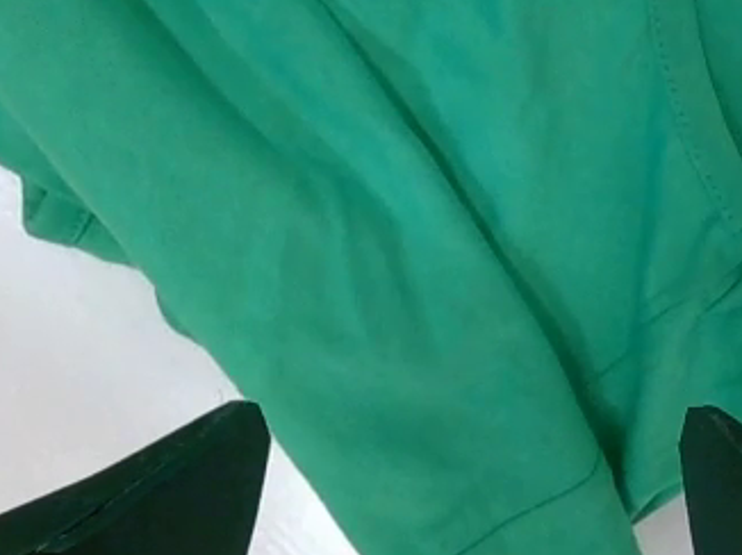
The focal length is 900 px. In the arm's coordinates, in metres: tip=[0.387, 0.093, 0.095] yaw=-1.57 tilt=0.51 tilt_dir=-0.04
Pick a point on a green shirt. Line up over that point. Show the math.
Green shirt: at (456, 87)
Where the gripper would land: (475, 306)
Offset right in the picture ≈ -0.004 m
Offset up in the picture ≈ 0.047 m
Picture right, in the arm's axes = (cos(yaw), sin(yaw)) = (cos(-1.57), sin(-1.57)) = (0.001, -1.000)
Picture up, in the arm's axes = (-sin(yaw), cos(yaw)) = (1.000, 0.001)
Move = offset right · picture right + offset up · picture up = -0.004 · (0.001, -1.000) + 0.047 · (1.000, 0.001) = (0.047, 0.004) m
Target = tip + move = (0.387, 0.093) + (0.047, 0.004) = (0.434, 0.097) m
Distance to move = √(0.047² + 0.004²) = 0.047 m
Lined up before moving (within 0.02 m)? 0.047 ≥ 0.02, so no
